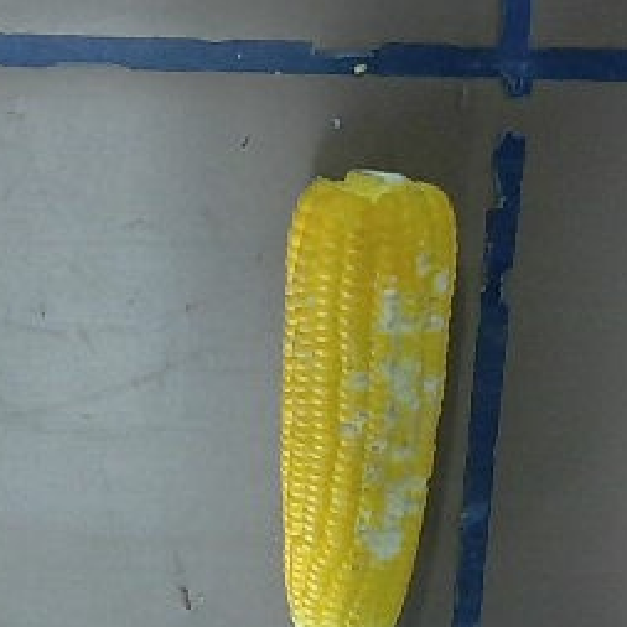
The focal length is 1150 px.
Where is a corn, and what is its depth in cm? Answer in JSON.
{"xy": [370, 283], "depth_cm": 33.6}
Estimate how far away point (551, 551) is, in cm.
41.6
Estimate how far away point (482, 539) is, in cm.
41.5
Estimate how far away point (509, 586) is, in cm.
42.1
